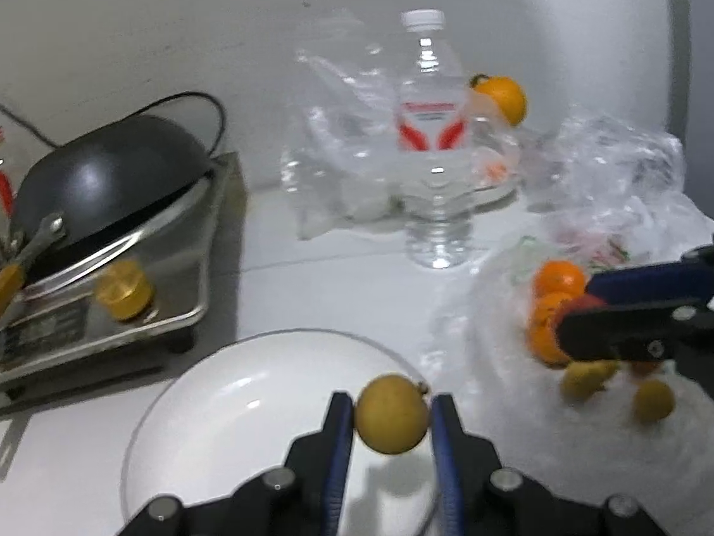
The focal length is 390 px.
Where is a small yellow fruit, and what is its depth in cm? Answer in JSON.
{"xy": [393, 413], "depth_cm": 11.1}
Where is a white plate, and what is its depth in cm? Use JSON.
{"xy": [228, 419], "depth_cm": 22.2}
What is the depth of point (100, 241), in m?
0.285
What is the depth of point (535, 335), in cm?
23.3
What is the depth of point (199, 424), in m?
0.213
